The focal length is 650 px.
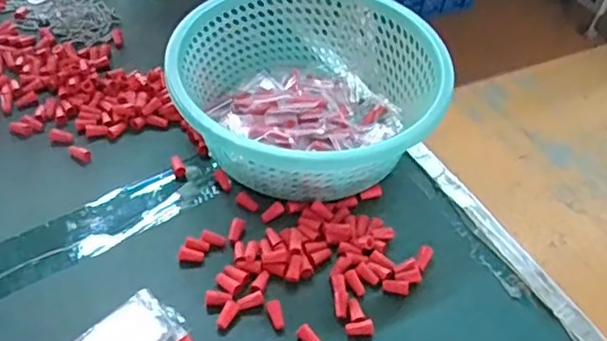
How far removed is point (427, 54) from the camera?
676 millimetres

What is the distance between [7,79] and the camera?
0.725 metres

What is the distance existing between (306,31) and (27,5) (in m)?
0.369

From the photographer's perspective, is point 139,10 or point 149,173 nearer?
point 149,173

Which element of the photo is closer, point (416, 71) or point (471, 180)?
point (416, 71)

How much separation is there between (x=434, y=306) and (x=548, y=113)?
1636 mm

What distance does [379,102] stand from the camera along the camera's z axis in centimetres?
72.2

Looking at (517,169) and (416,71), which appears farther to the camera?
(517,169)

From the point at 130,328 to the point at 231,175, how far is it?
7.31 inches

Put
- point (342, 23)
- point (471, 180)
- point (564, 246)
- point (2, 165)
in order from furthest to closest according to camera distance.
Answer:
point (471, 180), point (564, 246), point (342, 23), point (2, 165)

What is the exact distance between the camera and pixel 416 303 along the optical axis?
0.569m

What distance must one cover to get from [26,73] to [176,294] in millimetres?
345

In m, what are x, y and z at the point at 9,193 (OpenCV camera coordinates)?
(-0.283, 0.022, 0.621)

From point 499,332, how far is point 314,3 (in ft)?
1.317

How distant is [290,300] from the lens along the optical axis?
1.842 ft

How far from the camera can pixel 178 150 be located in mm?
672

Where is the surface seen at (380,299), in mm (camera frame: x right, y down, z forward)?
(67, 112, 565)

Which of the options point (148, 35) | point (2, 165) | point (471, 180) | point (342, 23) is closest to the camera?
point (2, 165)

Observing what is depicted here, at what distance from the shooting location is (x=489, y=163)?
181.3 cm

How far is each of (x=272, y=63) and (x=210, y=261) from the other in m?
0.271

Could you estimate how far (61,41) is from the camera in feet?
2.576

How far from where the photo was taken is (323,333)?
21.22 inches

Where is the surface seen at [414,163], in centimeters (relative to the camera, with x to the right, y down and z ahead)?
(11.8, -0.8, 68.8)
